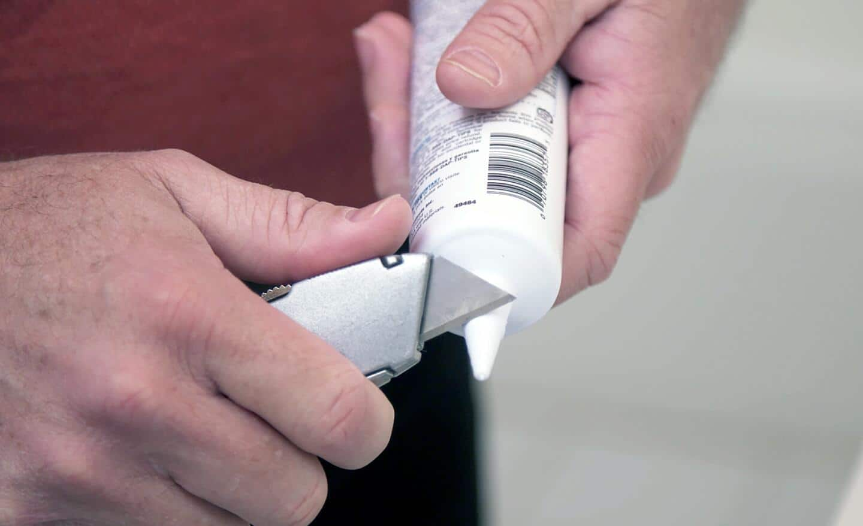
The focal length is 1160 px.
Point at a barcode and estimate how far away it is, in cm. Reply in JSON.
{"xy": [518, 168], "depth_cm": 37.0}
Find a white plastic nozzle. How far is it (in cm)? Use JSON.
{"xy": [486, 339], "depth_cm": 35.9}
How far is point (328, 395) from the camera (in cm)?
32.8
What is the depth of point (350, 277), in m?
0.347
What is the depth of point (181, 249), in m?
0.332
